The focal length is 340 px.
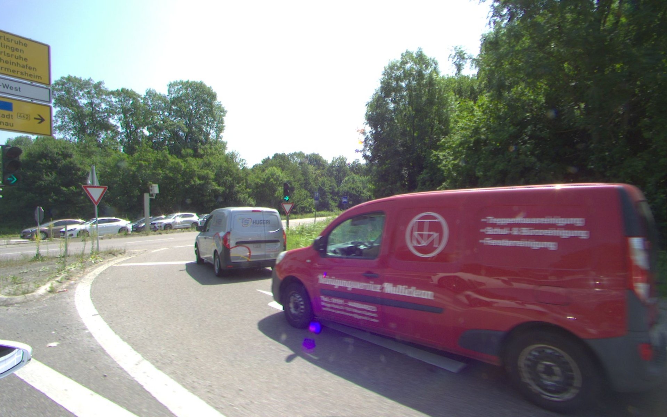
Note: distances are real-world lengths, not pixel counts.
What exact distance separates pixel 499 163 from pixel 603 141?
10.1 feet

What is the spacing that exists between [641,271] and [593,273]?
0.88 feet

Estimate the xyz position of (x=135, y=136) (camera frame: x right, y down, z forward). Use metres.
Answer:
(-39.28, -14.94, 67.41)

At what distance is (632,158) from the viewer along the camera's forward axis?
9.08m

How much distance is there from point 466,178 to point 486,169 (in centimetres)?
91

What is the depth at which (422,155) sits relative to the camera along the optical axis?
17.6 meters

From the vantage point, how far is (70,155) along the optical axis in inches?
1734

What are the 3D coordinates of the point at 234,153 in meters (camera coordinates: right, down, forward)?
(-16.84, -9.97, 57.86)

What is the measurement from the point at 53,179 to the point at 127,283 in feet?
147

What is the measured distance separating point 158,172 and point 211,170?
7.00 m

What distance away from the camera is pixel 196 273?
372 inches

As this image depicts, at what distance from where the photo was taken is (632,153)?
9646mm

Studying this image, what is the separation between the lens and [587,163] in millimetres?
10562

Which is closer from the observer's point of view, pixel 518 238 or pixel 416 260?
pixel 518 238

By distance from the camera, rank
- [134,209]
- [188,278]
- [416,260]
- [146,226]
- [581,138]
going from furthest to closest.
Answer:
[134,209]
[146,226]
[581,138]
[188,278]
[416,260]

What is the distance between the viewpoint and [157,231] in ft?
87.4

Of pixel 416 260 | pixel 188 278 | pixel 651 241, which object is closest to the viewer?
pixel 651 241

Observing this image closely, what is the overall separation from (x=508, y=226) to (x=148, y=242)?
20161 mm

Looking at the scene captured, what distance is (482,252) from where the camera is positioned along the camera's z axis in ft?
10.00

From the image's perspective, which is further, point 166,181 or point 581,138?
point 166,181

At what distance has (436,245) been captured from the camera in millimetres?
3357

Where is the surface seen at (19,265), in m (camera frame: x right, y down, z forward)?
(-9.12, 1.42, 9.90)

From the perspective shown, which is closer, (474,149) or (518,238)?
(518,238)
